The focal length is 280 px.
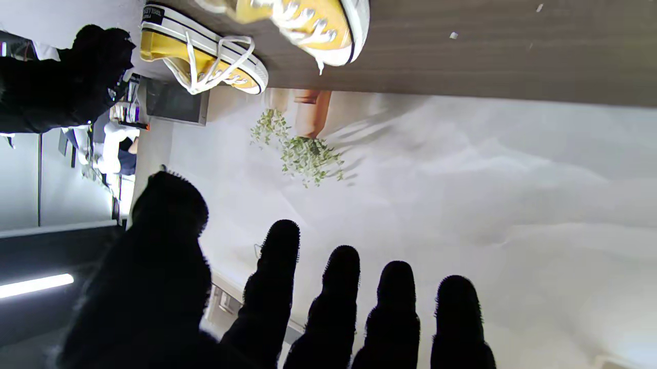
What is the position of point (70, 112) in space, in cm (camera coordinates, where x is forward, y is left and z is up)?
(21.8, 19.6, 6.9)

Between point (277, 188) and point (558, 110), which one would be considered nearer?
point (558, 110)

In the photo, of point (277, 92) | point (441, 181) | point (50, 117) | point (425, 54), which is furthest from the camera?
point (277, 92)

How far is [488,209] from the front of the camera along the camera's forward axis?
0.43 metres

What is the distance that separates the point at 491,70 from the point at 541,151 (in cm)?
14.2

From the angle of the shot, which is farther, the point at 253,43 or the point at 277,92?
the point at 277,92

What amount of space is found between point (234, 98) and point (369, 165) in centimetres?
42.6

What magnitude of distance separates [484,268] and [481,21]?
35.4 centimetres

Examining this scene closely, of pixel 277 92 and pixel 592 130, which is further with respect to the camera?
pixel 277 92

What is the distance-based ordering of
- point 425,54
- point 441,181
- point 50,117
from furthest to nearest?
point 441,181
point 425,54
point 50,117

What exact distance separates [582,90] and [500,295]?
0.30 metres

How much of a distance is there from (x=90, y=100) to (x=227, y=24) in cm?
22.7

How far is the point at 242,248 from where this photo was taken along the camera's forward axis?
733mm

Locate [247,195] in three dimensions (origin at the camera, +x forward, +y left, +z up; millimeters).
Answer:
(722, 182, 9)

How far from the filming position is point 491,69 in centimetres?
33.4

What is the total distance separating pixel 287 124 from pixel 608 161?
548mm

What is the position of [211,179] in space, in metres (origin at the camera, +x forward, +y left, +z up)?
(0.783, 0.298, 0.056)

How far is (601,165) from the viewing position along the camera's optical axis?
352 millimetres

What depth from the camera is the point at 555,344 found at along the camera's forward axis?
0.40 meters

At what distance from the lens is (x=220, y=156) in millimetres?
764

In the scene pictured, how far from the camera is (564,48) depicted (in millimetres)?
259

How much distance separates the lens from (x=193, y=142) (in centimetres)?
81.3

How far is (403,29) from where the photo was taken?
0.987 ft
